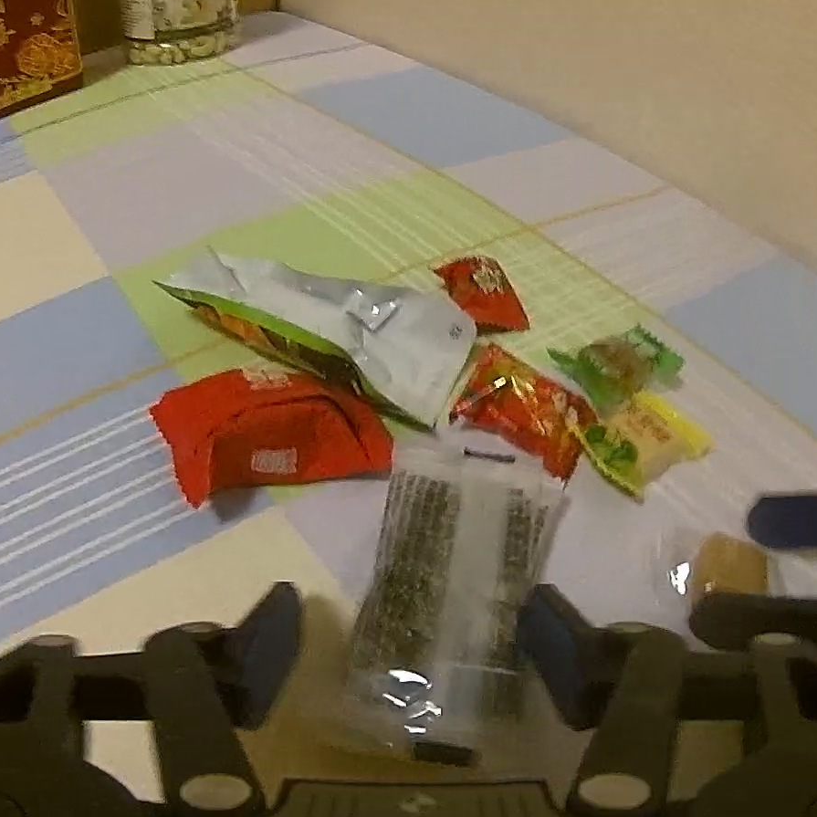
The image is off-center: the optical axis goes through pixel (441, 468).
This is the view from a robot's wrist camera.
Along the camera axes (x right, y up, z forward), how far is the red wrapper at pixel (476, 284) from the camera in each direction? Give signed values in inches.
(0.9, 2.1, 9.8)
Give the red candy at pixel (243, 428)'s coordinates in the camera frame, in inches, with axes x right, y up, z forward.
(-1.9, 0.0, 7.3)
